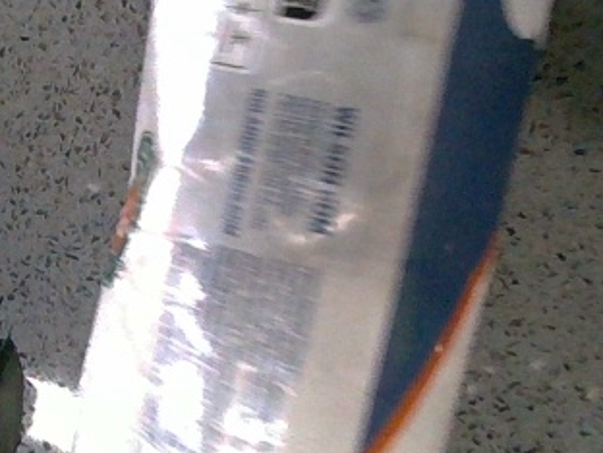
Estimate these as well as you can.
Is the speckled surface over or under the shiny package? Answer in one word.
Under
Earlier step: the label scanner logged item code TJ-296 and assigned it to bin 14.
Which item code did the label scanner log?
TJ-296
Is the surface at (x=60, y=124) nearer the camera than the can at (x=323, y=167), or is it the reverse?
the can at (x=323, y=167)
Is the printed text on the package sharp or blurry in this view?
The printed text is blurry.
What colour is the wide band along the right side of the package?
Dark blue
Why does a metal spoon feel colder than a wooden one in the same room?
Metal conducts heat away from your hand faster than wood does.
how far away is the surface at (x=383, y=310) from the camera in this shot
10.5 cm
